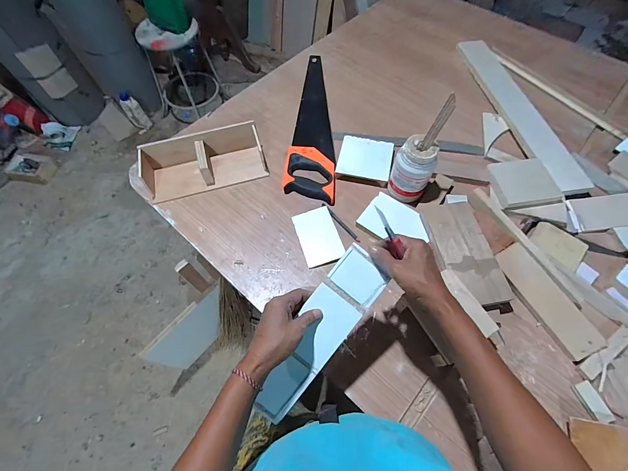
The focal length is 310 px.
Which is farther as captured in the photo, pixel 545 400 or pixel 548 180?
pixel 548 180

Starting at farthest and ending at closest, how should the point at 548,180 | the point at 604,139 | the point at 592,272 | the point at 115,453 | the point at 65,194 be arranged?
1. the point at 65,194
2. the point at 115,453
3. the point at 604,139
4. the point at 548,180
5. the point at 592,272

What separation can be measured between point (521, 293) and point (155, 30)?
1.821m

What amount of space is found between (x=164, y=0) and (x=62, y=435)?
5.865 feet

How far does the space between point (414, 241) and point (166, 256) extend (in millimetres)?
1347

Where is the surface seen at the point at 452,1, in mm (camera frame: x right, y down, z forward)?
(505, -853, 1131)

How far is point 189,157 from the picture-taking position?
2.382ft

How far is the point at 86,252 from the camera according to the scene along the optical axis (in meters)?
1.501

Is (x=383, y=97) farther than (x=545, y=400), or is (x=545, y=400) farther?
(x=383, y=97)

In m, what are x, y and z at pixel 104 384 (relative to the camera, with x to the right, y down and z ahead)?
(-0.811, 0.576, 1.201)

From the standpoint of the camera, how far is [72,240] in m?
1.519

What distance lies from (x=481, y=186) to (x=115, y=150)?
1.887 m

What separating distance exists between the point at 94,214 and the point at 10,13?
948 mm

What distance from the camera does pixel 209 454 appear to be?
0.299m

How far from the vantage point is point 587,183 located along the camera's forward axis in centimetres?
67.7

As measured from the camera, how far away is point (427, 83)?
0.875 metres

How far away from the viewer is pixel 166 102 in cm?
182.7

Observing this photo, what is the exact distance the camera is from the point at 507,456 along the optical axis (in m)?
0.292

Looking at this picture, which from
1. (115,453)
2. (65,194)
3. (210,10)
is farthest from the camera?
(210,10)

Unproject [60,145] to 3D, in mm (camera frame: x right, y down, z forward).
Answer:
(-1480, -523, 1808)

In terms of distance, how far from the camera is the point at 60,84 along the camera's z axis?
1698mm

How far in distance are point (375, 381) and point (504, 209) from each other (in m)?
0.439

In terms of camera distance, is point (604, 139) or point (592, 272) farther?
point (604, 139)
